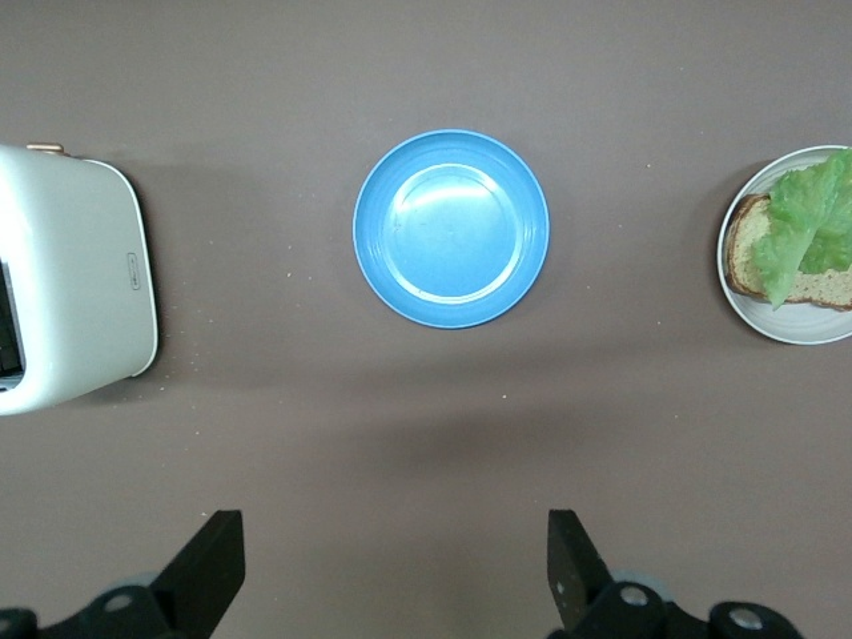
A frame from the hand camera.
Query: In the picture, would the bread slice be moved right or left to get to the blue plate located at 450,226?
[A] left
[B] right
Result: [A]
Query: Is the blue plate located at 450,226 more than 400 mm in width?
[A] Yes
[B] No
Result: [B]
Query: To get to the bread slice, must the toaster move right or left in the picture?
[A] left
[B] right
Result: [B]
